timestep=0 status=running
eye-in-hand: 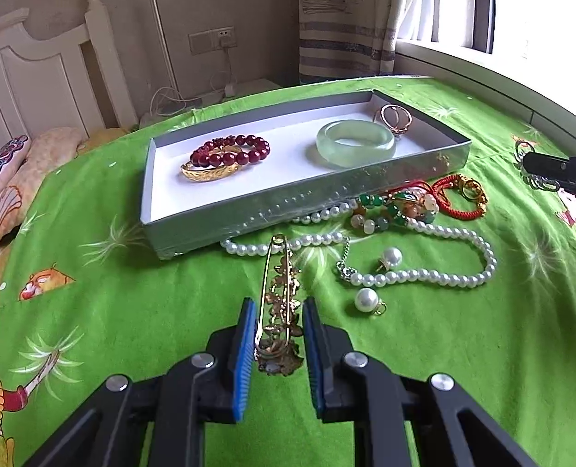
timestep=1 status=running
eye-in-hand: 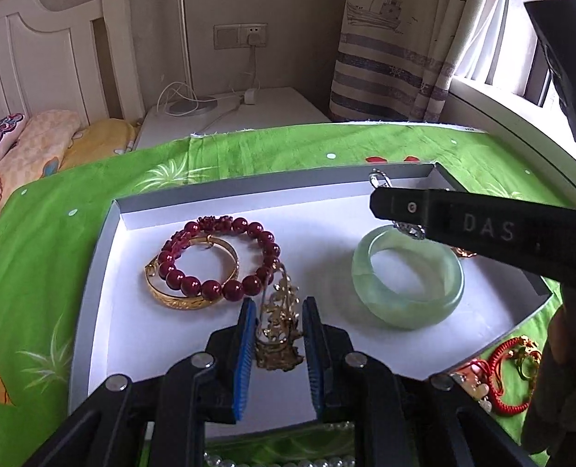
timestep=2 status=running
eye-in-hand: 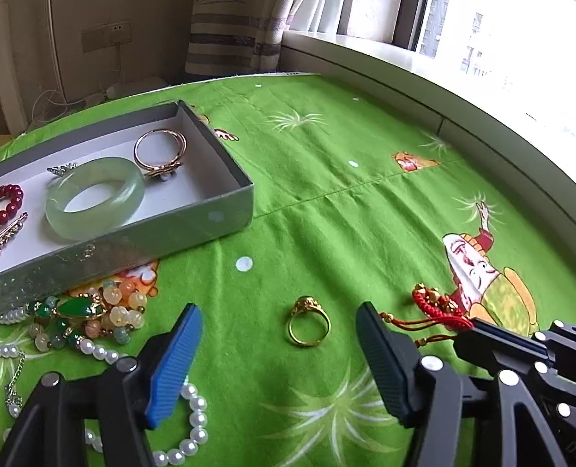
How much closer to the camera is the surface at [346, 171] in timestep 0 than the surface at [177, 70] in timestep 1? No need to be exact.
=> 585 millimeters
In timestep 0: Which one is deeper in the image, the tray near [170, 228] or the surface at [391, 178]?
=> The surface at [391, 178]
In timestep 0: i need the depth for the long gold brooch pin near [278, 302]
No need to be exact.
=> 128 millimeters
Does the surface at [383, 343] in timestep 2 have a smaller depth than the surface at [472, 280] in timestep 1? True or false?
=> True
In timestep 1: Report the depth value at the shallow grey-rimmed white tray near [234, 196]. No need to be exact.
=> 217 millimeters
